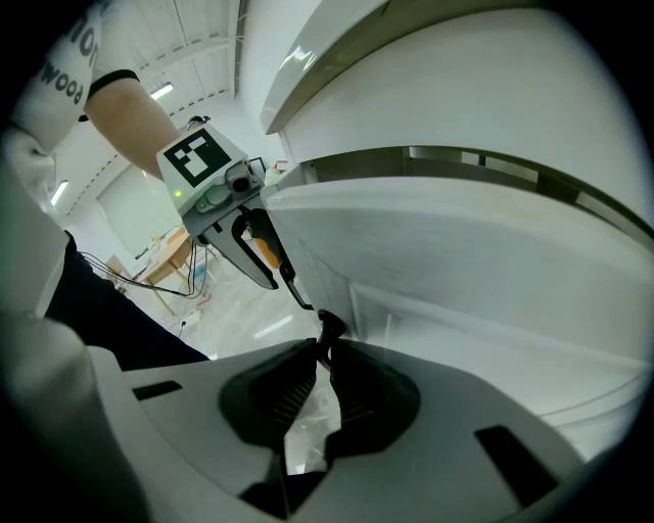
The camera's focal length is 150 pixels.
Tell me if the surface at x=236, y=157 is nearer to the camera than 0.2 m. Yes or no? yes
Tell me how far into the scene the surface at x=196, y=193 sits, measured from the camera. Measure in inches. 4.7 in
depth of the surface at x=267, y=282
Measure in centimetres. 16.2 cm
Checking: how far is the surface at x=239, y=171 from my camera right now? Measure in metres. 0.136 m
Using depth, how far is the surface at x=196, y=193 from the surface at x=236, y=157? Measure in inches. 2.2 in
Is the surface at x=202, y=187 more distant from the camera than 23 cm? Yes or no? no
